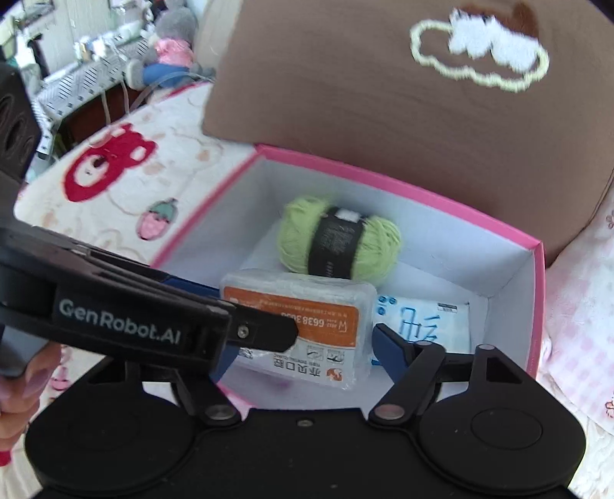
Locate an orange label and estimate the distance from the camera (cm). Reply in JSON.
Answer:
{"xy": [303, 326], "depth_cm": 13.3}

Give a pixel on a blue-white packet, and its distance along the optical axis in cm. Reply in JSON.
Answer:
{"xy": [422, 319], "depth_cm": 24.9}

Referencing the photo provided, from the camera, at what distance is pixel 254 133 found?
417mm

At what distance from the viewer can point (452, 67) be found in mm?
209

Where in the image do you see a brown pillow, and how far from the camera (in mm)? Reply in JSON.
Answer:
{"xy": [384, 96], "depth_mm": 273}

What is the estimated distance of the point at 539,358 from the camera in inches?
5.26

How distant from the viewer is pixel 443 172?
0.279 meters

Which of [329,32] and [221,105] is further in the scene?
[221,105]

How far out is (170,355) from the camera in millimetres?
72

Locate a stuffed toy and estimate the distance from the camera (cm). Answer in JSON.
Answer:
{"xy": [169, 50], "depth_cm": 70.8}

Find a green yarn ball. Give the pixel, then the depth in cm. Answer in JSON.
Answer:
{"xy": [303, 234], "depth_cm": 25.4}

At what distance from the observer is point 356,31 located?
0.252m

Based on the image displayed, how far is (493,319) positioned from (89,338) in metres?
0.309

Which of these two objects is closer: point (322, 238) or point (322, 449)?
point (322, 449)

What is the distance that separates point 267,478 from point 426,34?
358 millimetres

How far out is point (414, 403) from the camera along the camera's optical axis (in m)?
0.057

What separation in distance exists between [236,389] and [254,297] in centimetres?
14.5

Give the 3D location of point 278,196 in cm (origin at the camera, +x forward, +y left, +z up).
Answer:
(32.2, 3.0, 7.9)

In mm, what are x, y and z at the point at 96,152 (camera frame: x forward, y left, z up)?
(480, 469, 254)

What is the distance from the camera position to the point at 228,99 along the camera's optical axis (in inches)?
16.10

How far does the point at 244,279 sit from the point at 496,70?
0.964 feet

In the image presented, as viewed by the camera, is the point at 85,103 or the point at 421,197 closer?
the point at 421,197
